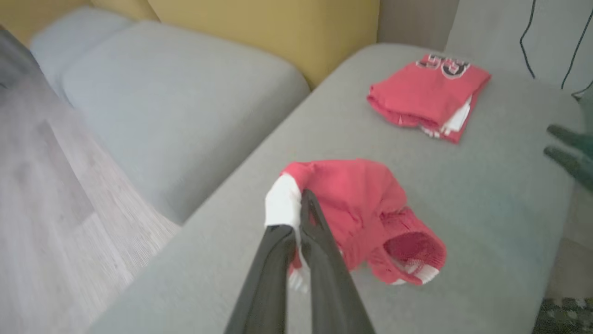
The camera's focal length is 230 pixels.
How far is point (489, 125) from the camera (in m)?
0.391
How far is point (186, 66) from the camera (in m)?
0.736
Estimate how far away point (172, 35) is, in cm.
92.0
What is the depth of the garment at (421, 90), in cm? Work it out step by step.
Actual size: about 16.9 cm
Edges: (386, 79), (474, 107)
Apparent size = sqrt((474 - 386)^2 + (107 - 79)^2) = 92 px
Depth = focal length * actual size / apparent size = 230 * 16.9 / 92 = 42.2 cm
